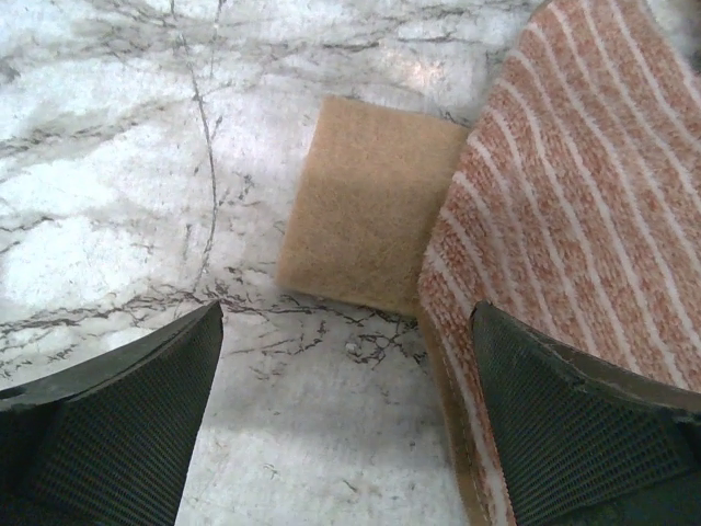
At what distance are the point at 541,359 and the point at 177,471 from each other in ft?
0.31

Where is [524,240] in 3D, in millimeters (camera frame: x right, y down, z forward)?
(68, -10, 172)

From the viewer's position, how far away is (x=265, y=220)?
0.659 ft

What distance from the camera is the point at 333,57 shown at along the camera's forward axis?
23.2 cm

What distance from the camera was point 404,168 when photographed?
0.657 feet

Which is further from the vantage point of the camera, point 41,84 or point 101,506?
point 41,84

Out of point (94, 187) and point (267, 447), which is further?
point (94, 187)

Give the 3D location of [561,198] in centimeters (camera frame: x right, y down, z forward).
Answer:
(8.7, -2.8, 17.8)

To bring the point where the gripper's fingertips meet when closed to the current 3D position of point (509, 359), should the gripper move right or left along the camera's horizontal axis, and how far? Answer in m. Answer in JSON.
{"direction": "right", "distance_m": 0.047}

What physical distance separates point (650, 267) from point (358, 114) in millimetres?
143

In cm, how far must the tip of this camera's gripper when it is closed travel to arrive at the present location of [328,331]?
3.8

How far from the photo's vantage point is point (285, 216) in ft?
0.66

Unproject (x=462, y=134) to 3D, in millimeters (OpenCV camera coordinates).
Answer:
(53, -64, 210)

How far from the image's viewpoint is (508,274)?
16.6 centimetres

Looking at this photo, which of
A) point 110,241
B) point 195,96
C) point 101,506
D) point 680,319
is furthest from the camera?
point 195,96

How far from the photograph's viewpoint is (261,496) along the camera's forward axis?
0.539 ft

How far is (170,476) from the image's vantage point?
4.19 inches

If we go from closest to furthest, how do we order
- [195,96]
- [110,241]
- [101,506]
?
[101,506], [110,241], [195,96]

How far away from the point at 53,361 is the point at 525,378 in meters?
0.18

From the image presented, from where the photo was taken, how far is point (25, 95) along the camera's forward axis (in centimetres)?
21.9

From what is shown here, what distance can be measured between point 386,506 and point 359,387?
0.05 meters

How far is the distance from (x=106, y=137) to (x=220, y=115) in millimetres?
57

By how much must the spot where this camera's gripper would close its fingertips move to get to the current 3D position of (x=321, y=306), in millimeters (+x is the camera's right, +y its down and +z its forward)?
(-8, 0, 40)

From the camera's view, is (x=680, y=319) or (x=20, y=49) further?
(x=20, y=49)

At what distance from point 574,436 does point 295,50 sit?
22.5 centimetres

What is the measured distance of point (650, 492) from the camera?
0.06m

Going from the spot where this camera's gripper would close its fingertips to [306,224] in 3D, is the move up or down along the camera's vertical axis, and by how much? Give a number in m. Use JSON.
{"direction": "up", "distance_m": 0.036}
